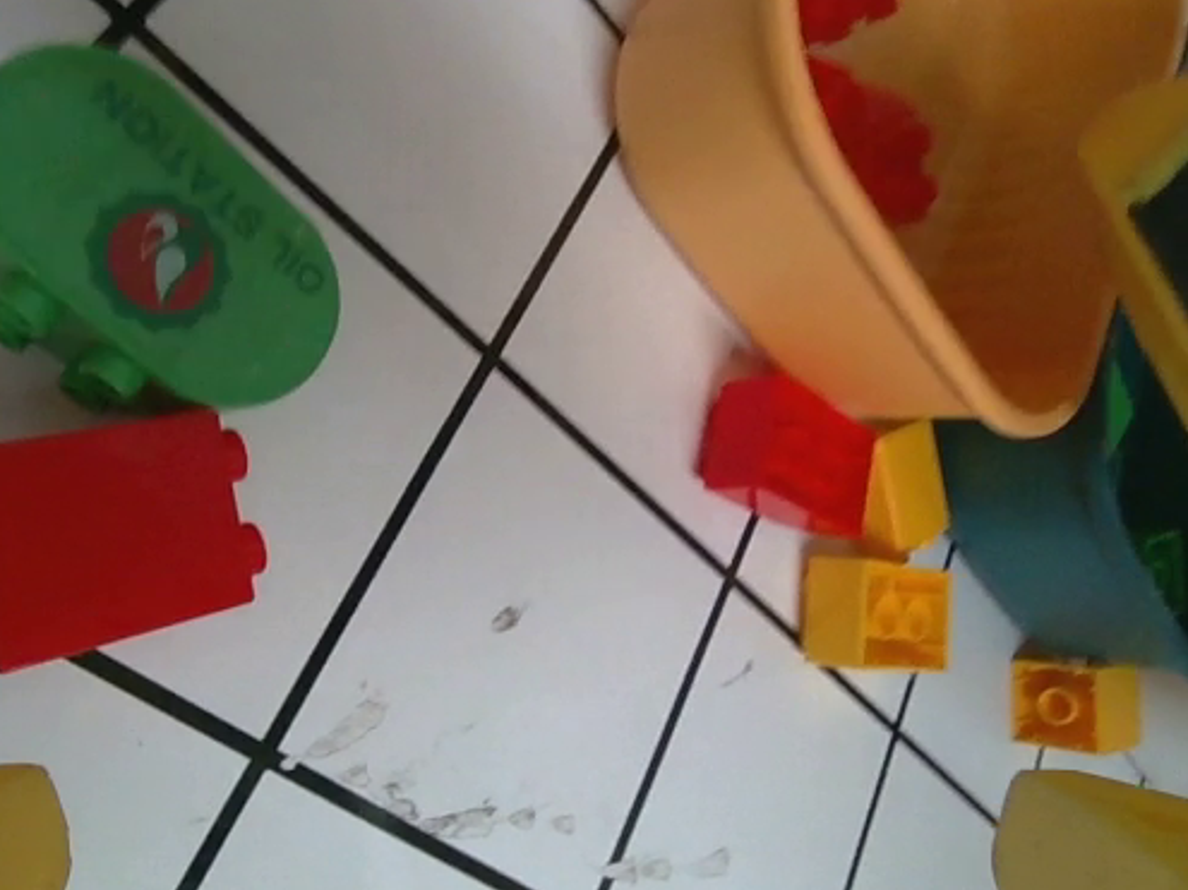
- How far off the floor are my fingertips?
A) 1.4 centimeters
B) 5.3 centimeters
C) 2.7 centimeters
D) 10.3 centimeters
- D) 10.3 centimeters
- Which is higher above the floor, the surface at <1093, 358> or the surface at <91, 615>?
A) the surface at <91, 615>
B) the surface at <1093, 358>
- B) the surface at <1093, 358>
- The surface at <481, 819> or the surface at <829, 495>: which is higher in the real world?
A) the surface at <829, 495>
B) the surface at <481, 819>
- A) the surface at <829, 495>
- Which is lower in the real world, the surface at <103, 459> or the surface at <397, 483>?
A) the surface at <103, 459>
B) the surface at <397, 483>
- B) the surface at <397, 483>
